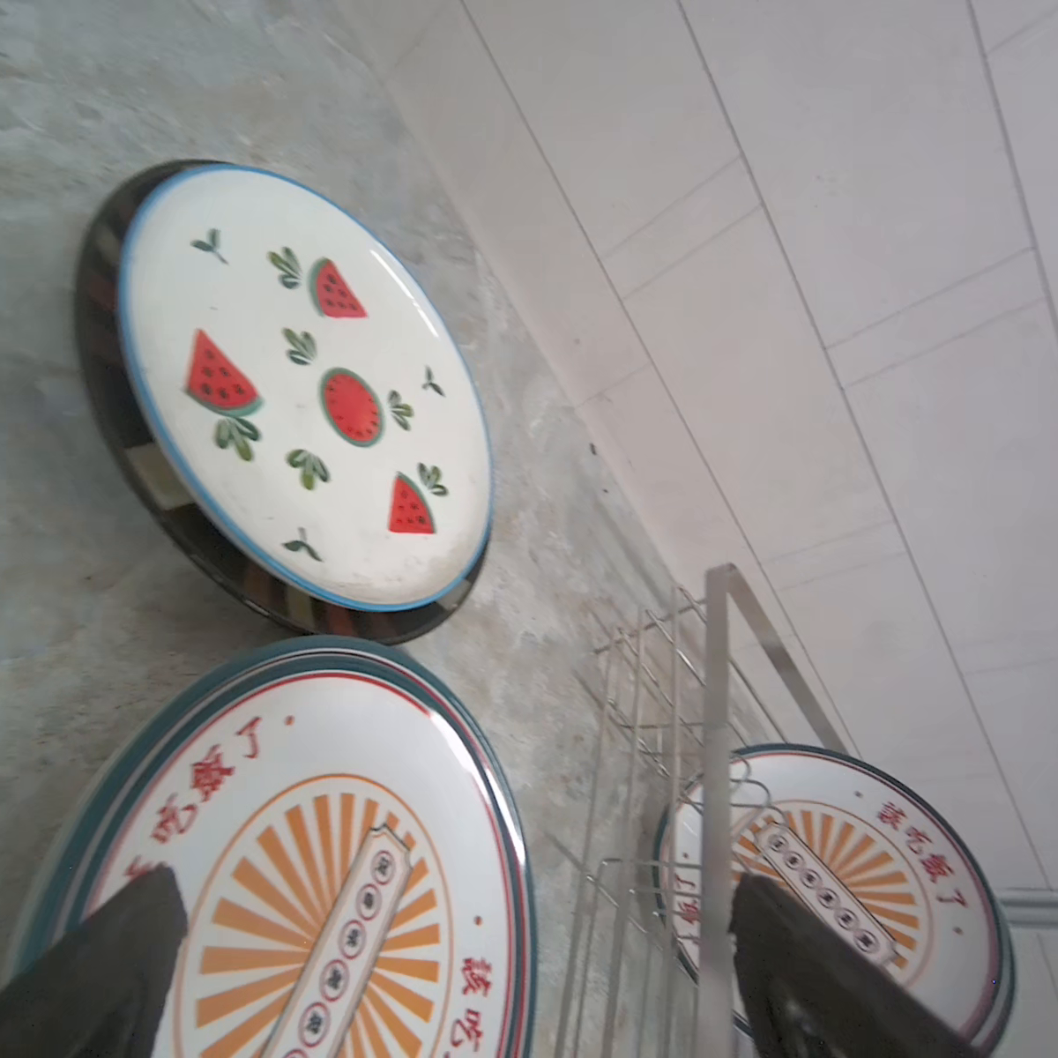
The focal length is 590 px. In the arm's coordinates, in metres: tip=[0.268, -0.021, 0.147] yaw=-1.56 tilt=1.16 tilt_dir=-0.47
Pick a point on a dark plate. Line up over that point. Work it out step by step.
Dark plate: pixel (96, 311)
Where the gripper would land: (107, 906)
Error right in the image: about -0.058 m
Error up in the image: about 0.169 m
Image right, in the arm's axes = (cos(yaw), sin(yaw)) = (cos(-1.56), sin(-1.56)) = (0.011, -1.000)
Image up, in the arm's axes = (-sin(yaw), cos(yaw)) = (1.000, 0.011)
Move = error right * image right + error up * image up = -0.058 * (0.011, -1.000) + 0.169 * (1.000, 0.011) = (0.168, 0.060) m
New position = tip + move = (0.268, -0.021) + (0.168, 0.060) = (0.436, 0.039) m
Length of the move = sqrt(0.168^2 + 0.060^2) = 0.178 m
Lined up before moving (within 0.02 m)? 0.178 >= 0.02, so no
